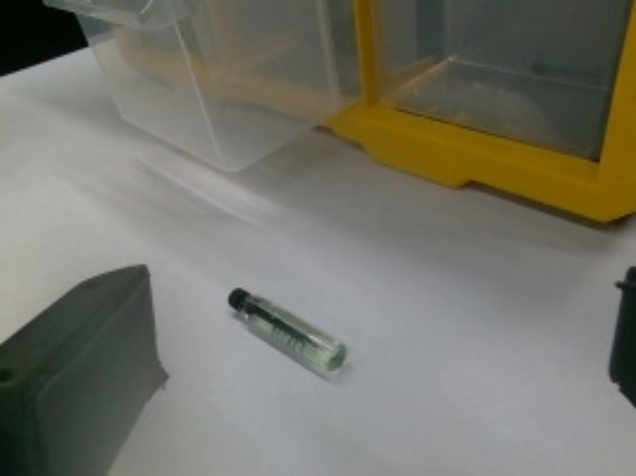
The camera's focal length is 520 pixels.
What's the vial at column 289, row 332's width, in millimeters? 14 millimeters.
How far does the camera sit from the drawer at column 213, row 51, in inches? 7.8 inches.
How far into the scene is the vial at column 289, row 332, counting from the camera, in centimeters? 17.9 centimeters.
